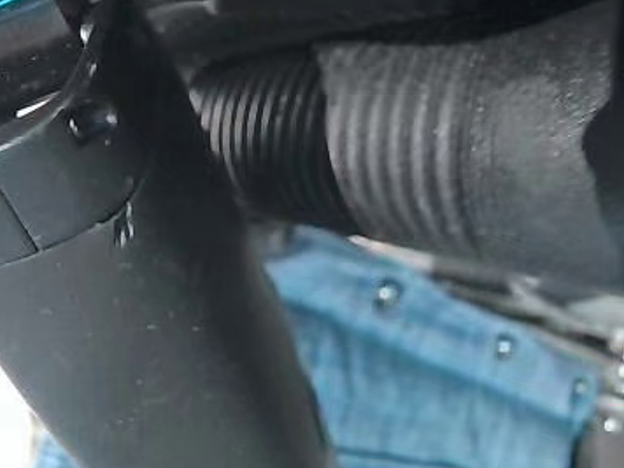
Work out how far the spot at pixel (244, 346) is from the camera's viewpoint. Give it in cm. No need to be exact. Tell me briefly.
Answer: Approximately 7 cm.
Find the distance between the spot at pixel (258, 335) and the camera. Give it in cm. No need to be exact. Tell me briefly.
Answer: About 7 cm from the camera.
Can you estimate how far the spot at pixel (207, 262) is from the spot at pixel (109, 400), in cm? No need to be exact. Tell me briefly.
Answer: Looks like 2 cm.
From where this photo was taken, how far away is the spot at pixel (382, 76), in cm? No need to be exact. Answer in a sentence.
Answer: The camera is 7 cm from the spot at pixel (382, 76).
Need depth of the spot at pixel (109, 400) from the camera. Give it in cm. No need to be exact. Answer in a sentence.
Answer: Its depth is about 7 cm.
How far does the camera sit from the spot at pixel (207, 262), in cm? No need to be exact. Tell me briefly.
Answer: Approximately 6 cm.
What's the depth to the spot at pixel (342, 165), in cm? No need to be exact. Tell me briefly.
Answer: Somewhere near 7 cm.
